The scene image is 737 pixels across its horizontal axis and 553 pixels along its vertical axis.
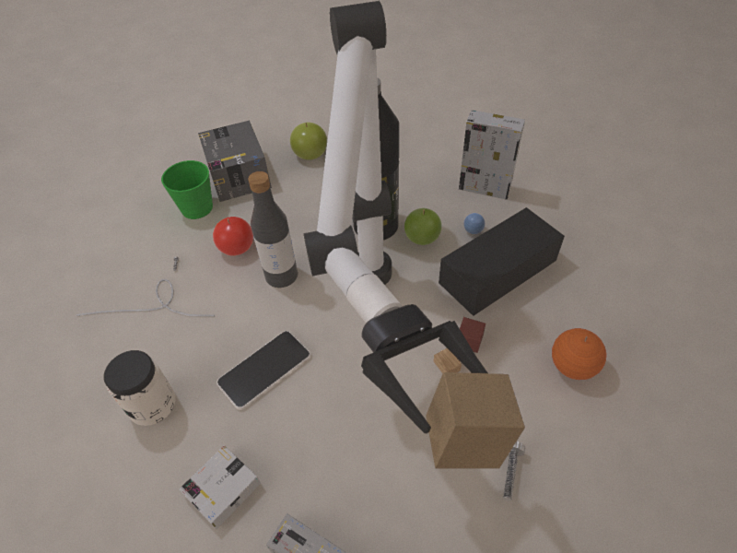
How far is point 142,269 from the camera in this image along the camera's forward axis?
3.484 ft

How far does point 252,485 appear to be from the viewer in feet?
2.574

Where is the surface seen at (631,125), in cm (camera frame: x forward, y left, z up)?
(128.3, -58.9, 33.8)

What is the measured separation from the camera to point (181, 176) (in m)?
1.135

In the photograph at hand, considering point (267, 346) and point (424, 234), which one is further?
point (424, 234)

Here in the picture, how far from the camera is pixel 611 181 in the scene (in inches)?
46.08

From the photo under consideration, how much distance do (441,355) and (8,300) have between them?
30.53 inches

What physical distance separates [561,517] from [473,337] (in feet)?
0.914

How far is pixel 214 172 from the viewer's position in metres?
1.112

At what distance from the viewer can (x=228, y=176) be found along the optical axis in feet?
3.711

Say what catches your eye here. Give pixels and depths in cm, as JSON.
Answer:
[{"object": "bolt", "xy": [512, 468], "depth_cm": 78.5}, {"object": "jar", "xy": [139, 387], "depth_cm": 78.9}, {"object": "box", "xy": [473, 420], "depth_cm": 51.2}]

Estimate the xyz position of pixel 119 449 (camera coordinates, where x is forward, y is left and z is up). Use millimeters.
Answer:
(842, 367, -254)

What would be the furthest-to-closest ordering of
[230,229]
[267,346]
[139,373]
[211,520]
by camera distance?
[230,229] → [267,346] → [139,373] → [211,520]

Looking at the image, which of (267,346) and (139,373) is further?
(267,346)

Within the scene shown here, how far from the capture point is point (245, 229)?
1.040 metres

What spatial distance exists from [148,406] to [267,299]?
274 mm

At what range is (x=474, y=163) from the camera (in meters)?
1.106

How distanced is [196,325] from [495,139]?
24.70 inches
